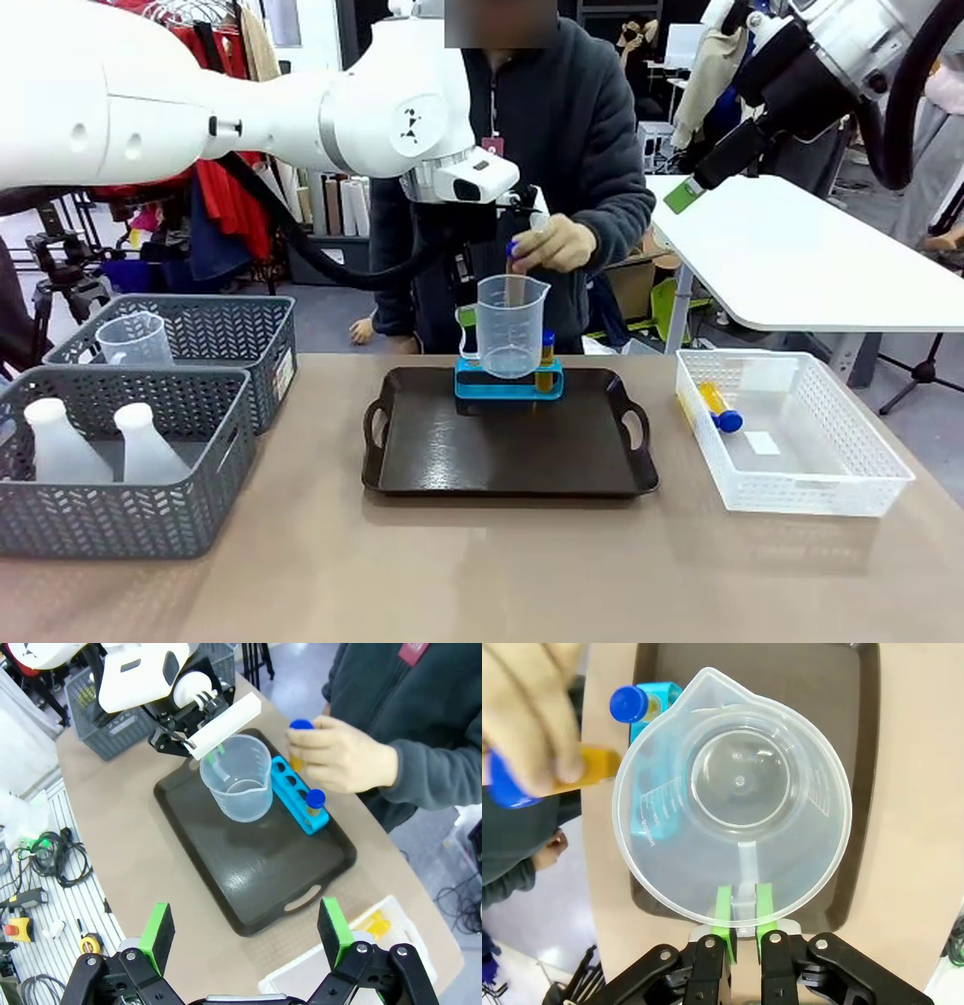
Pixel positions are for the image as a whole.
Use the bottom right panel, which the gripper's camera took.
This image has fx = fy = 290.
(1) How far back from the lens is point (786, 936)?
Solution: ~10 centimetres.
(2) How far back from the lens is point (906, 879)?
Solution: ~35 centimetres.
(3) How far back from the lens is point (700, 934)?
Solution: ~11 centimetres.
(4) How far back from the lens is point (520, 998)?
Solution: ~197 centimetres.
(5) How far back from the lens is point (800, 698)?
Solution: ~31 centimetres.
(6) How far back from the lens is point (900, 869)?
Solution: ~34 centimetres.
